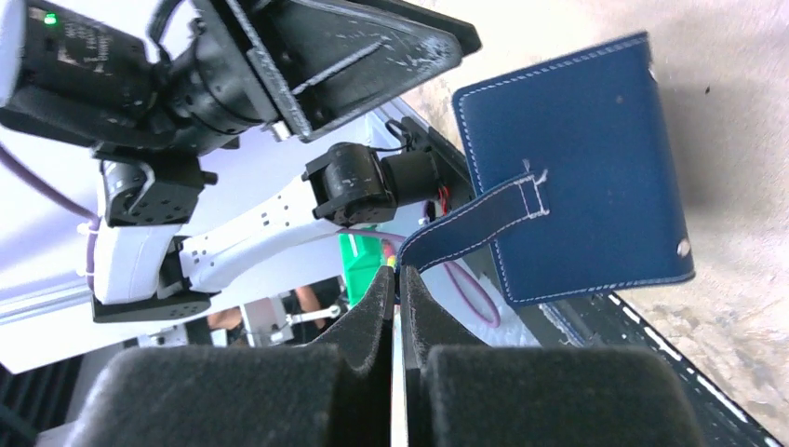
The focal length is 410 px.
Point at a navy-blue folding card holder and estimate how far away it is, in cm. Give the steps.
Pixel: (573, 211)
Edges: (509, 74), (554, 299)
Size in the image = sqrt((554 - 509)^2 + (299 - 74)^2) = 229 px
True size: about 10.8 cm
Depth = focal length * true size / size in the image = 410 * 10.8 / 229 = 19.3 cm
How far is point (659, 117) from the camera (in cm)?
16.8
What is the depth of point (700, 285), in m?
0.219
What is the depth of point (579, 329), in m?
0.324
